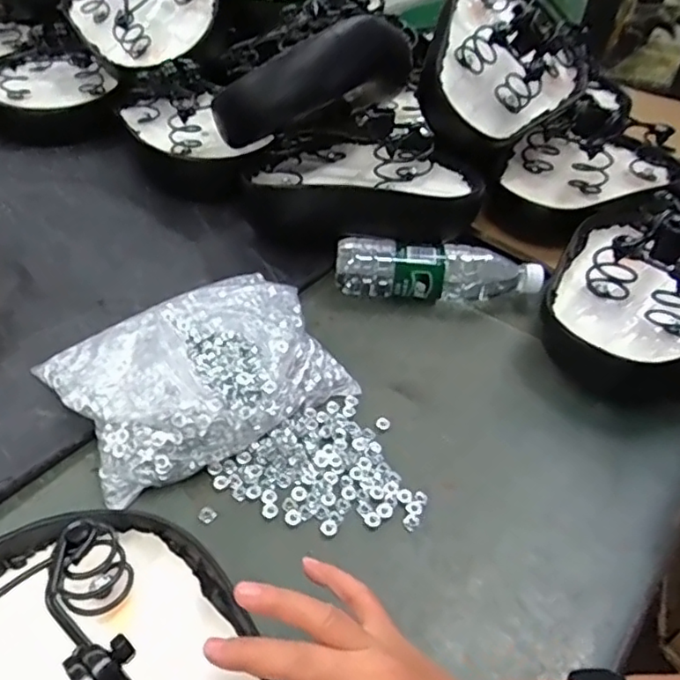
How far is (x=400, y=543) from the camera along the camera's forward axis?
1.576ft

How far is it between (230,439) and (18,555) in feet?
0.576

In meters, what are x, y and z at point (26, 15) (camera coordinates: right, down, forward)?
(-0.584, -0.605, 1.064)

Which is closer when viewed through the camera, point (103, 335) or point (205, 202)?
point (103, 335)

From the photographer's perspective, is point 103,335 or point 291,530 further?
point 103,335

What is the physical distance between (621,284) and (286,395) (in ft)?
1.145

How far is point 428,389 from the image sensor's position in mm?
601

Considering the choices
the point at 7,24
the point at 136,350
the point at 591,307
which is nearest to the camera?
the point at 136,350

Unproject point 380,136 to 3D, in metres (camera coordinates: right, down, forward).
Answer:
(0.045, -0.230, 0.679)

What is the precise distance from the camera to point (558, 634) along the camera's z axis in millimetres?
441

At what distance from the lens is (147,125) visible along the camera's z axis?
0.868 meters

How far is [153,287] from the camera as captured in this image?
2.156ft

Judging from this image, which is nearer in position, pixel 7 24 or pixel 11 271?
pixel 11 271

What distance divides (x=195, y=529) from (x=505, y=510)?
25.2cm

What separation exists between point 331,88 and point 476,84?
191 millimetres

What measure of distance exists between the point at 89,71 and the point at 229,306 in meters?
0.578

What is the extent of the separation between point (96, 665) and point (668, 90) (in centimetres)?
139.1

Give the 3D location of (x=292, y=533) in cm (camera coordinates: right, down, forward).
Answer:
(-3.8, 15.2, 48.0)

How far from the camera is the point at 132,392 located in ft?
1.650

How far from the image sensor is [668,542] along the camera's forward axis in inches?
20.00

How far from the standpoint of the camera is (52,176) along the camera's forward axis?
0.843m

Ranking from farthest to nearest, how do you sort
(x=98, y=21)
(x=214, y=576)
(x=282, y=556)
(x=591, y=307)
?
1. (x=98, y=21)
2. (x=591, y=307)
3. (x=282, y=556)
4. (x=214, y=576)

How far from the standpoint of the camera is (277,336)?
0.557 m
